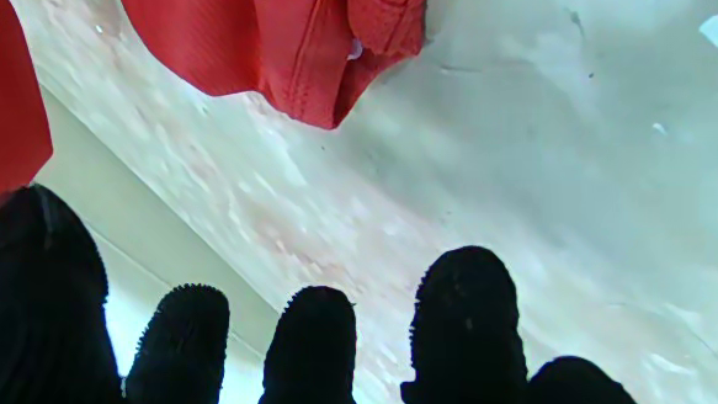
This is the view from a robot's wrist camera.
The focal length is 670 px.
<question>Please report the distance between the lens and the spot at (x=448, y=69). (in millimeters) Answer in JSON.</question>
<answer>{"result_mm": 197}</answer>
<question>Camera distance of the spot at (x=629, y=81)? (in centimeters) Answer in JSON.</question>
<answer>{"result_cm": 16.6}</answer>
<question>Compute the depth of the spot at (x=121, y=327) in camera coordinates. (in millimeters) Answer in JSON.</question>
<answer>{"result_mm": 439}</answer>
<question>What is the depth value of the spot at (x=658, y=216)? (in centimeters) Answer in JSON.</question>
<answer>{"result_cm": 18.4}</answer>
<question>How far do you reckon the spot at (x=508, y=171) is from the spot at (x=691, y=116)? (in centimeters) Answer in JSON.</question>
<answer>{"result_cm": 5.4}</answer>
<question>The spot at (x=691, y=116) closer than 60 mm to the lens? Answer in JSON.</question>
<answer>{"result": false}</answer>
